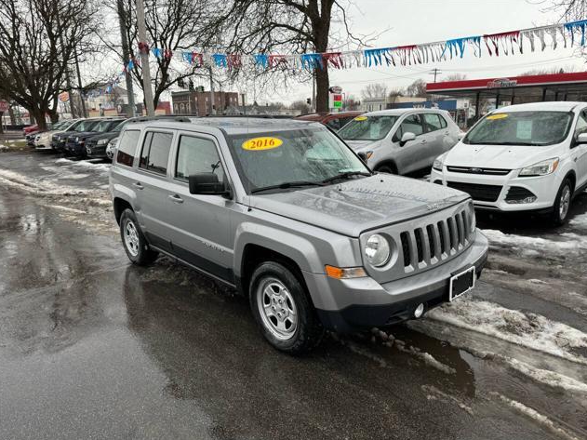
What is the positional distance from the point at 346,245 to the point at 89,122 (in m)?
22.7

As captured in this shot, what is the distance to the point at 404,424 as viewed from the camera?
9.17 ft

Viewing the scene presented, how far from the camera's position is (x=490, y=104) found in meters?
65.7

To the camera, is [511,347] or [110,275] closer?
[511,347]

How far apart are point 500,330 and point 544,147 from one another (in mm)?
4122

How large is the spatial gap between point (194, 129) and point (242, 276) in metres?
1.55

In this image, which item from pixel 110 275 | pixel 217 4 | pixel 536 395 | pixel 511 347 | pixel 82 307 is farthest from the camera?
pixel 217 4

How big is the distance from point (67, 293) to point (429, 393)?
13.4 ft

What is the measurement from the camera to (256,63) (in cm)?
1594

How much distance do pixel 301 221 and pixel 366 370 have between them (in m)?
1.23

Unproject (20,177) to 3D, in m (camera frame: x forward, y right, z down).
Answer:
(15.43, -9.40, -1.48)

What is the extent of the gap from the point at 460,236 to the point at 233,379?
2100 millimetres

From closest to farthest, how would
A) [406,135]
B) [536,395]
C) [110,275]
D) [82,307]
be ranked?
1. [536,395]
2. [82,307]
3. [110,275]
4. [406,135]

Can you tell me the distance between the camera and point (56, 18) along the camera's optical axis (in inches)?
1086

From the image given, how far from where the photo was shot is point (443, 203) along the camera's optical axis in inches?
139

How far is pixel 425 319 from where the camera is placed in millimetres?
4055

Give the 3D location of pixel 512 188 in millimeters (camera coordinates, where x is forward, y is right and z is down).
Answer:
(6344, 3097, -448)

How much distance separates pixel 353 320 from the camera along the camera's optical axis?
120 inches

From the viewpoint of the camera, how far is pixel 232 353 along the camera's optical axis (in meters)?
3.70

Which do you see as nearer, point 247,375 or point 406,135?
point 247,375

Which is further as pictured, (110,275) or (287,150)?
(110,275)

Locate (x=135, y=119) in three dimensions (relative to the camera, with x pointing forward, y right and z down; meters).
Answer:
(5.66, -2.00, -1.27)

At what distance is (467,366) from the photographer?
336 centimetres
